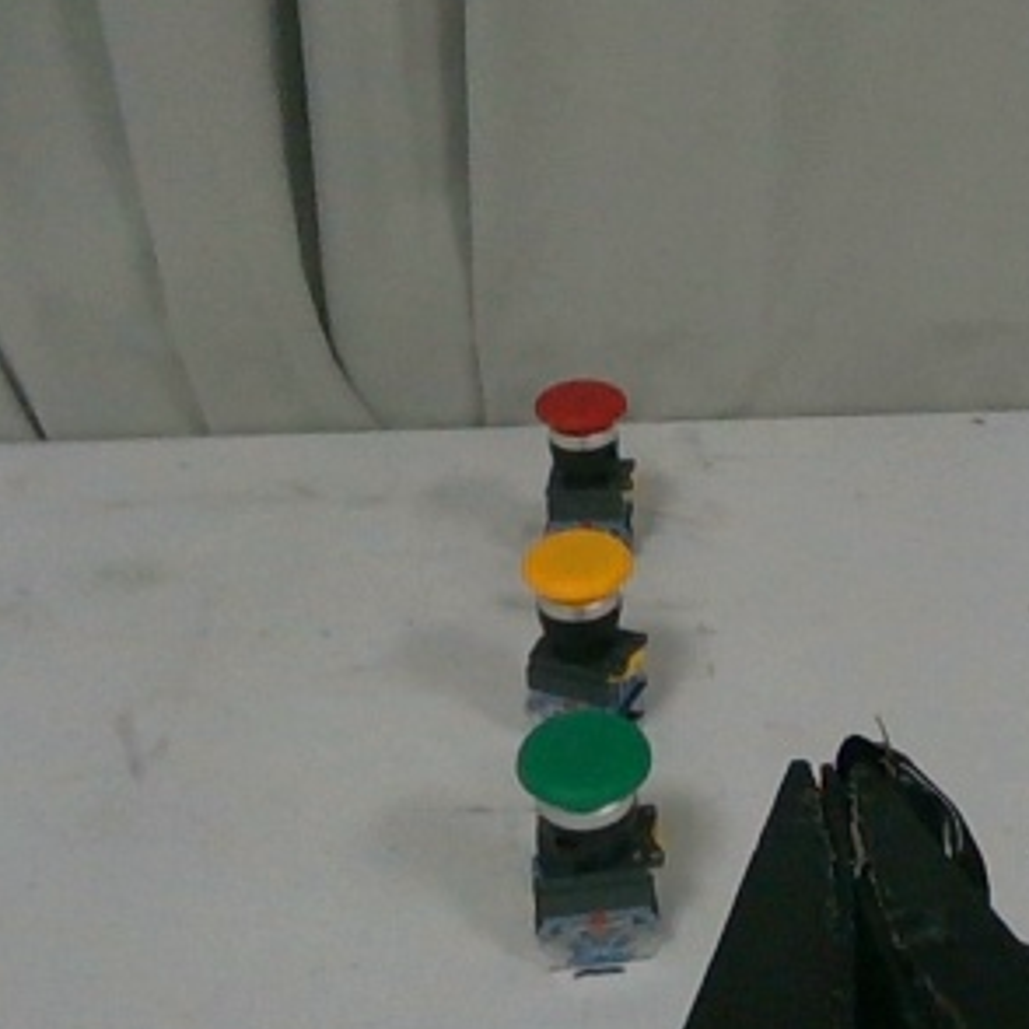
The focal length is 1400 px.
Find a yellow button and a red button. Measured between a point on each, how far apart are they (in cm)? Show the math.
Yellow button: pixel (579, 565), depth ~ 48.1 cm
Red button: pixel (579, 407), depth ~ 57.1 cm
Offset across the image ~ 5.9 cm
Depth offset = 57.1 - 48.1 = 9.0 cm
Distance = sqrt(offset across the image**2 + depth offset**2) = sqrt(5.9**2 + 9.0**2) = 10.8 cm
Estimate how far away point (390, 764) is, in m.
0.502
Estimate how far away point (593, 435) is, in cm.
56.4
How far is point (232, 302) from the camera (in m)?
0.649
